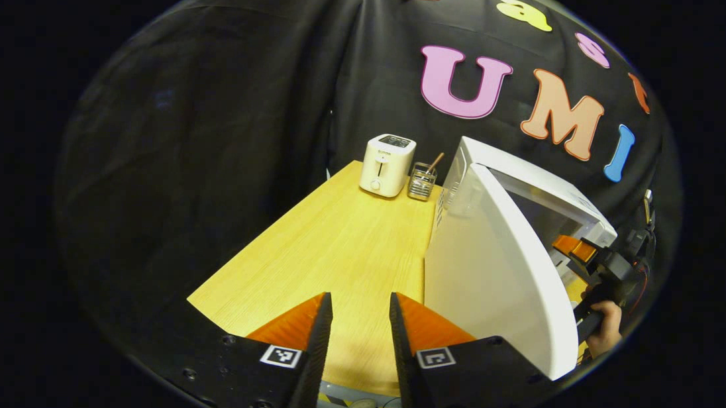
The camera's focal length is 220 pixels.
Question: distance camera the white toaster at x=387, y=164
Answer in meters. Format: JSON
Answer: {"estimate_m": 0.543}

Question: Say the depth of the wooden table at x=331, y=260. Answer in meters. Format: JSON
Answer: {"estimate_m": 0.367}

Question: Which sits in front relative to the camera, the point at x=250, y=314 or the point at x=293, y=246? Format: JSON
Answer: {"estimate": "point at x=250, y=314"}

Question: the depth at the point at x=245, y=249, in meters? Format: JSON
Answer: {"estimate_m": 0.339}

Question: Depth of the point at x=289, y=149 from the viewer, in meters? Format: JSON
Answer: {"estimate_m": 0.657}

